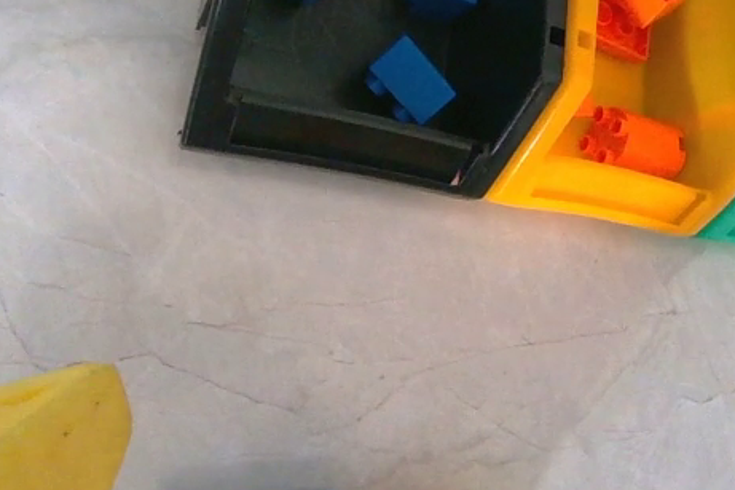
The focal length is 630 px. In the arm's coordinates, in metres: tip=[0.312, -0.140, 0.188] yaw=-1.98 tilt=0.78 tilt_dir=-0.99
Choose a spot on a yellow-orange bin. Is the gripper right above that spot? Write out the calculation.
Yellow-orange bin: at (633, 198)
Going straight down, the gripper lands at: (226, 319)
Gap right in the image: about 0.167 m
Gap up in the image: about 0.050 m
Image right, in the arm's axes = (cos(yaw), sin(yaw)) = (cos(-1.98), sin(-1.98)) = (-0.398, -0.917)
Image up, in the arm's axes = (-sin(yaw), cos(yaw)) = (0.917, -0.398)
Move = gap right * image right + gap up * image up = 0.167 * (-0.398, -0.917) + 0.050 * (0.917, -0.398) = (-0.021, -0.173) m
New position = tip + move = (0.312, -0.140) + (-0.021, -0.173) = (0.291, -0.313) m
Distance to move = sqrt((-0.021)^2 + (-0.173)^2) = 0.174 m
Lined up (within 0.02 m)? 0.174 >= 0.02, so no
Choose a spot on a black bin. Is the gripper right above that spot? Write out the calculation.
Black bin: at (252, 117)
Going straight down, the gripper lands at: (226, 319)
Gap right in the image: about -0.002 m
Gap up in the image: about 0.070 m
Image right, in the arm's axes = (cos(yaw), sin(yaw)) = (cos(-1.98), sin(-1.98)) = (-0.398, -0.917)
Image up, in the arm's axes = (-sin(yaw), cos(yaw)) = (0.917, -0.398)
Move = gap right * image right + gap up * image up = -0.002 * (-0.398, -0.917) + 0.070 * (0.917, -0.398) = (0.065, -0.026) m
New position = tip + move = (0.312, -0.140) + (0.065, -0.026) = (0.377, -0.166) m
Distance to move = sqrt(0.065^2 + (-0.026)^2) = 0.070 m
Lined up (within 0.02 m)? 0.070 >= 0.02, so no
